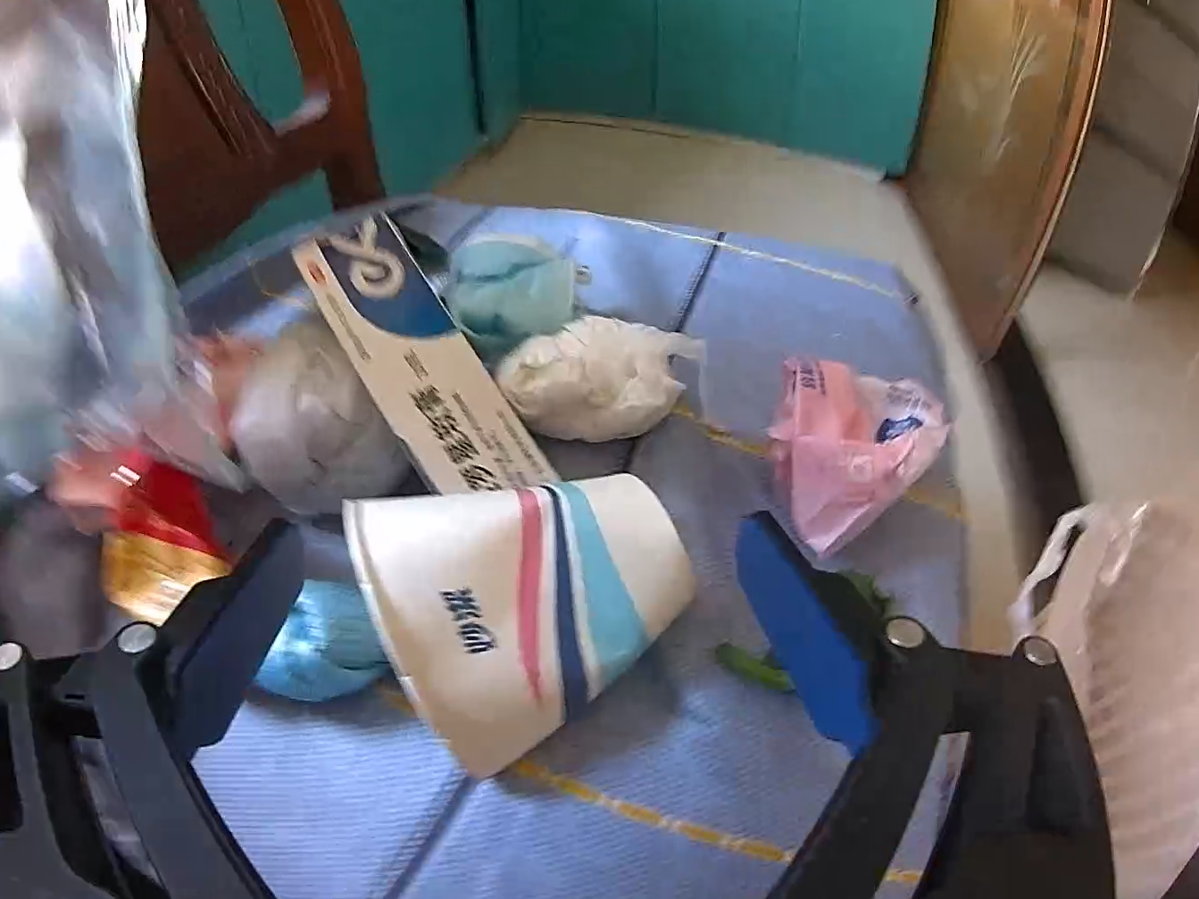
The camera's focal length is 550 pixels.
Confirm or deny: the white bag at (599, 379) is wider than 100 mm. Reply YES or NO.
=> NO.
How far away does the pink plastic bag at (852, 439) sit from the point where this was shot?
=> Approx. 154 mm.
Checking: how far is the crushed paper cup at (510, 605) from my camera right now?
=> Approx. 139 mm.
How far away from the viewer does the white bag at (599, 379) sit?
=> Approx. 208 mm.
